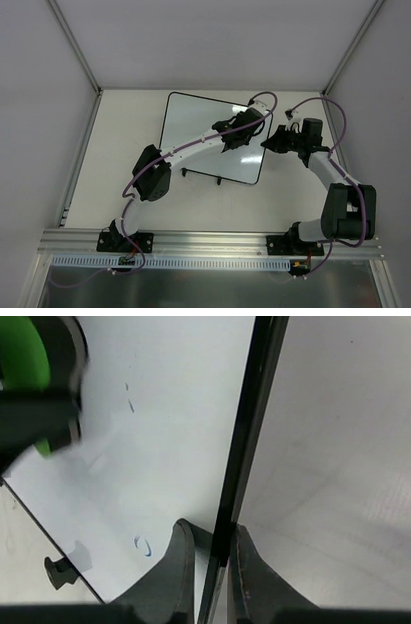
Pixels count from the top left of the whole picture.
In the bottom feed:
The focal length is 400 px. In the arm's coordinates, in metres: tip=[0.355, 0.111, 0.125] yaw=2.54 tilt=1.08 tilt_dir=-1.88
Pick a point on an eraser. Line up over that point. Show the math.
Eraser: pixel (20, 342)
Where the gripper would land: (312, 541)
Gap right in the image: about -0.065 m
Gap up in the image: about 0.078 m
Image right, in the arm's axes = (cos(yaw), sin(yaw)) = (cos(2.54), sin(2.54)) = (-0.824, 0.566)
Image up, in the arm's axes = (-sin(yaw), cos(yaw)) = (-0.566, -0.824)
Move = gap right * image right + gap up * image up = -0.065 * (-0.824, 0.566) + 0.078 * (-0.566, -0.824) = (0.009, -0.101) m
Target = tip + move = (0.355, 0.111) + (0.009, -0.101) = (0.364, 0.010) m
Length of the move = sqrt(0.009^2 + (-0.101)^2) = 0.101 m
Already lined up (within 0.02 m)? 0.101 >= 0.02, so no
